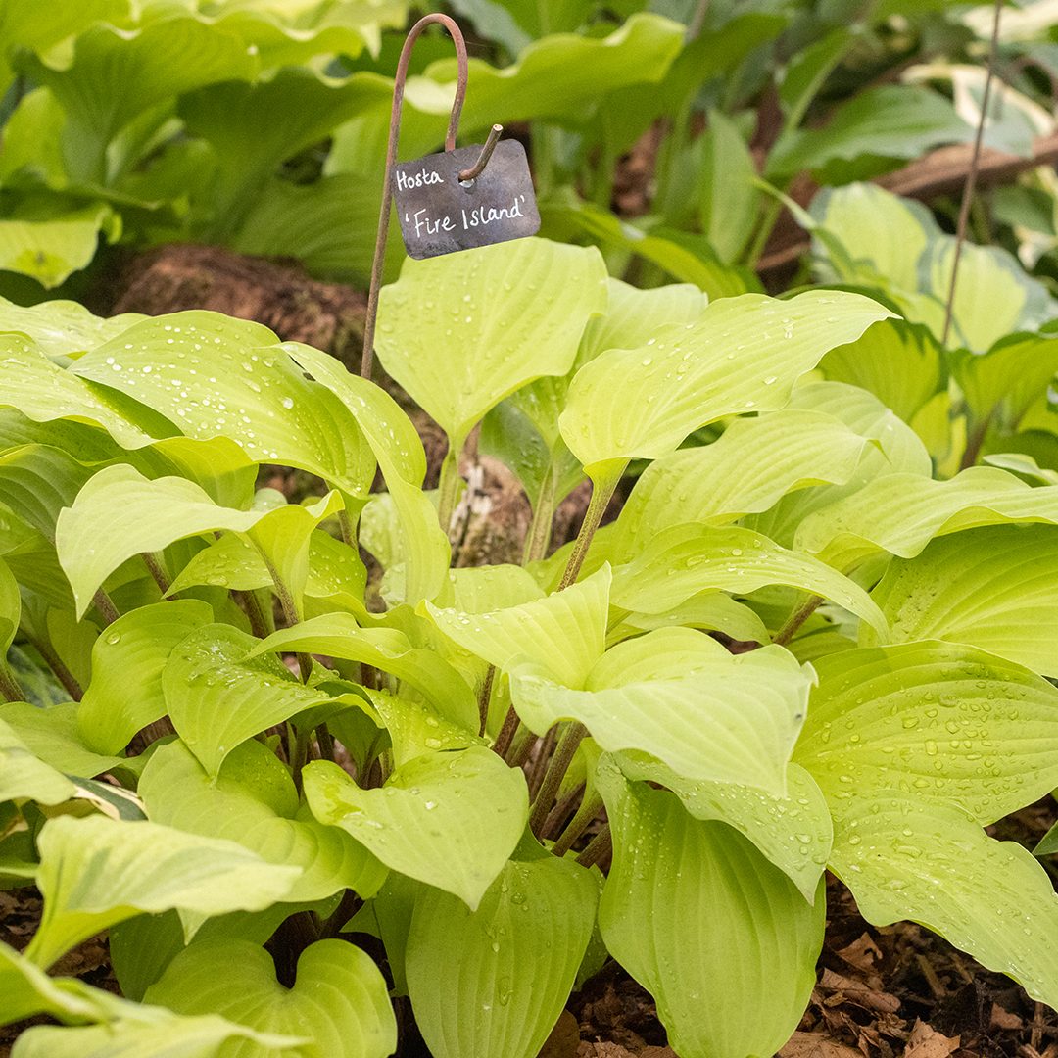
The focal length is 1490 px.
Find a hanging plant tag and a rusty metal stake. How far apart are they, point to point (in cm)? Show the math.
Hanging plant tag: pixel (464, 202), depth ≈ 75.5 cm
Rusty metal stake: pixel (392, 158), depth ≈ 78.5 cm
Difference in the image plane ≈ 5.0 cm
Depth difference = 78.5 − 75.5 = 3.0 cm
Total distance = √(difference in the image plane² + depth difference²) = √(5.0² + 3.0²) = 5.8 cm
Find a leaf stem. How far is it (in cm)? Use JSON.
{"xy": [592, 520], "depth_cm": 75.8}
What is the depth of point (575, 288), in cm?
83.5
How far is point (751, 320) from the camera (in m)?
0.75
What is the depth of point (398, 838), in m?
0.61
